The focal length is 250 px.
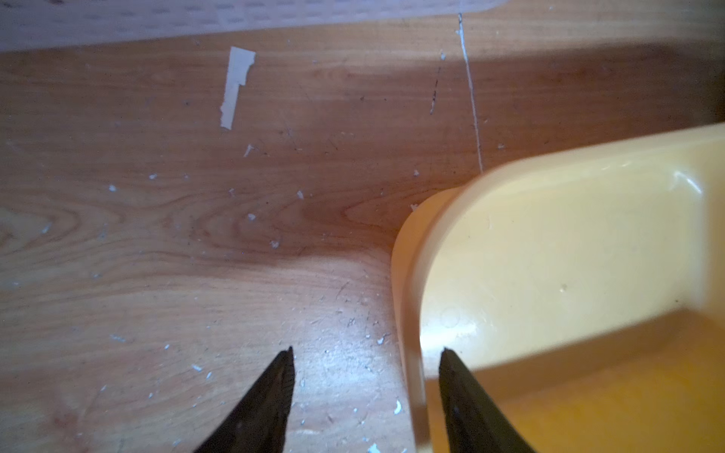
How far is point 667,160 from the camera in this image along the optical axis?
16.0 centimetres

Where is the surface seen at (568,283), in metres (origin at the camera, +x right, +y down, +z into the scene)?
(0.130, 0.039, 0.164)

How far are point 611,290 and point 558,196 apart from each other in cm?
7.5

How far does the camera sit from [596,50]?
15.3cm

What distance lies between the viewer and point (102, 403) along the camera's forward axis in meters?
0.130

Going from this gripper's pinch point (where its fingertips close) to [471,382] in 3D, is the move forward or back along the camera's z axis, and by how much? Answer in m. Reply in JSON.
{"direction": "back", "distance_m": 0.019}

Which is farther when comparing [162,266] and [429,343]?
[429,343]

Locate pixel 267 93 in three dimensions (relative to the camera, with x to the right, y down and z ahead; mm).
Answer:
(-49, -59, 126)

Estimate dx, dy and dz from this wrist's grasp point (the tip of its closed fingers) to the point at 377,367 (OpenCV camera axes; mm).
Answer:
(7, 33, 56)

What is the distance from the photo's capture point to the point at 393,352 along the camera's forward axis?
152 millimetres

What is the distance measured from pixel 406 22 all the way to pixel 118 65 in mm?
139

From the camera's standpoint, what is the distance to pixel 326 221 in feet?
0.454

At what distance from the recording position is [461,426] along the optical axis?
0.246ft

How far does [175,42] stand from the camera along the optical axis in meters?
0.118

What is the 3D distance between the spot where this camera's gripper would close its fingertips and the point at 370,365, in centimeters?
6.4

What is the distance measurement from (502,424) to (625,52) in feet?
0.703

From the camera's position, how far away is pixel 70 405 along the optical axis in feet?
0.418

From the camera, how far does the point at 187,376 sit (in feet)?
0.443

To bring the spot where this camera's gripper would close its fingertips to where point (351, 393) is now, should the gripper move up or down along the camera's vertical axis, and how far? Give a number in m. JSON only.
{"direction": "down", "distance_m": 0.047}

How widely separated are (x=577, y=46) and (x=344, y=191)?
0.161 metres

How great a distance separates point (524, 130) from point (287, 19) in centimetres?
14.1

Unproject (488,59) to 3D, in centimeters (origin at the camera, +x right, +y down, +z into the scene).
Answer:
(6.8, -8.4, 14.2)

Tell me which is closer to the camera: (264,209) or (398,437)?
(264,209)

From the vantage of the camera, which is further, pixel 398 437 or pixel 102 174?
pixel 398 437

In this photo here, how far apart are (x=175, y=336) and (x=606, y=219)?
262 mm
